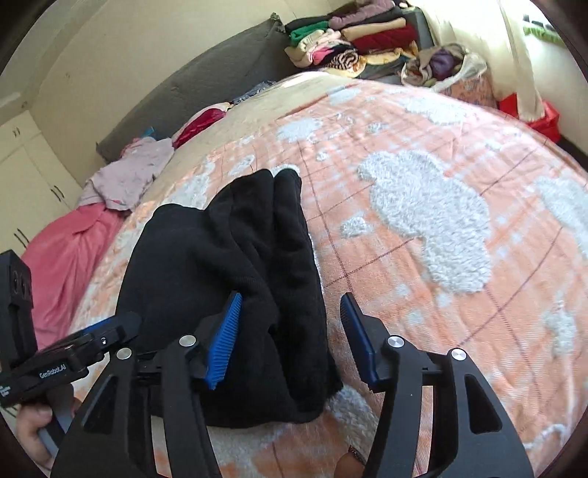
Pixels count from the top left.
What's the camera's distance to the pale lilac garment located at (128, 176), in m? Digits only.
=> 0.859
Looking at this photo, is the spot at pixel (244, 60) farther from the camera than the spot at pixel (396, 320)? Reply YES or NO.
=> YES
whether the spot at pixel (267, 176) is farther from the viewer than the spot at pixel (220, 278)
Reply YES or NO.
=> YES
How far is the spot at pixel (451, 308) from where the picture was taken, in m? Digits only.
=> 0.104
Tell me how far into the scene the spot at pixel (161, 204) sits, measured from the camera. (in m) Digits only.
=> 0.527
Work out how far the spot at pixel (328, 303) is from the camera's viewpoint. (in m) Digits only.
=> 0.144
